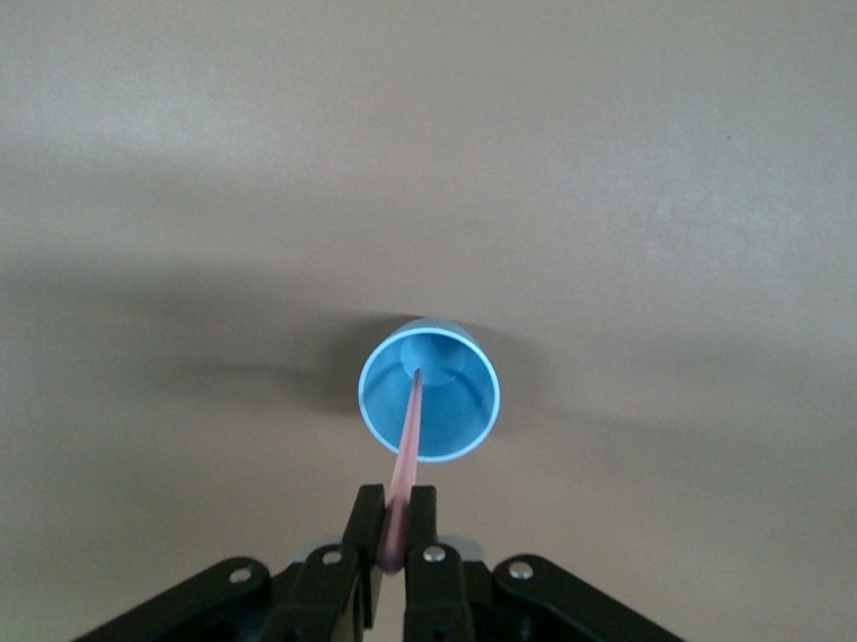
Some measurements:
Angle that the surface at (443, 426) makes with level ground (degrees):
83
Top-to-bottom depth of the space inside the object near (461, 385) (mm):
103
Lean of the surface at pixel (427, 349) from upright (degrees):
89
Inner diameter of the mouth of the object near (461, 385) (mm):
73
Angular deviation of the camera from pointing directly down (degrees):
10
